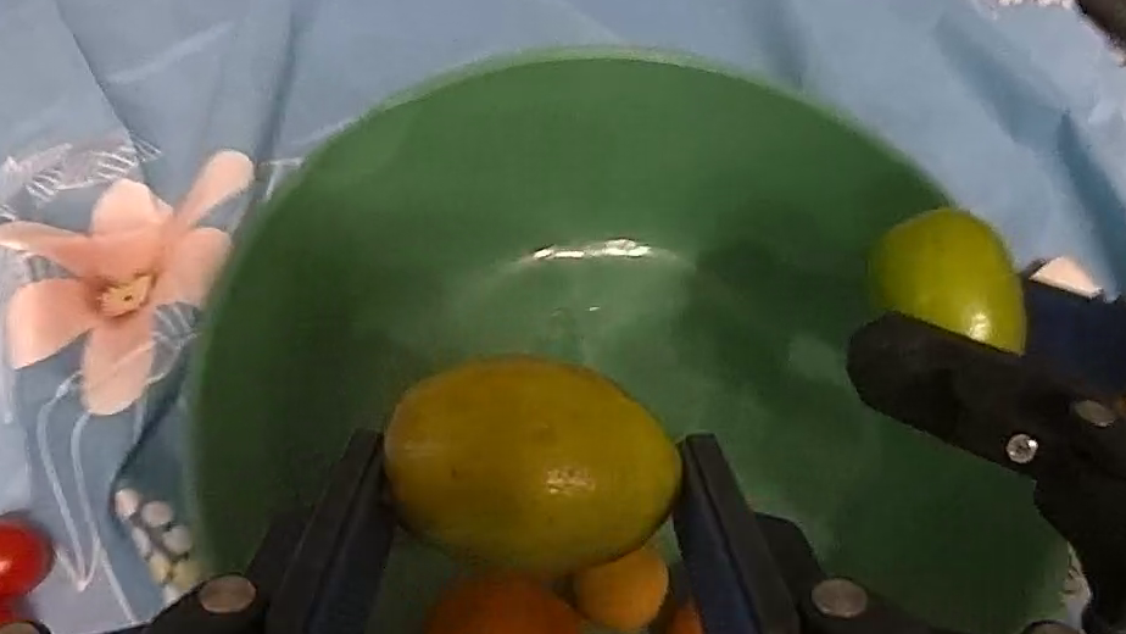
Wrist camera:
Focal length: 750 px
If this photo were mirrored horizontally, which would appear on the left, the yellow fruit at pixel (517, 461) or the red cherry tomato at pixel (3, 555)? Answer: the yellow fruit
Would the red cherry tomato at pixel (3, 555) have to shift left in the image to move horizontally toward the yellow fruit at pixel (517, 461)? Answer: no
Making a collage where they overlap and the real depth order is kept, which of the red cherry tomato at pixel (3, 555) or the yellow fruit at pixel (517, 461) goes behind? Answer: the red cherry tomato
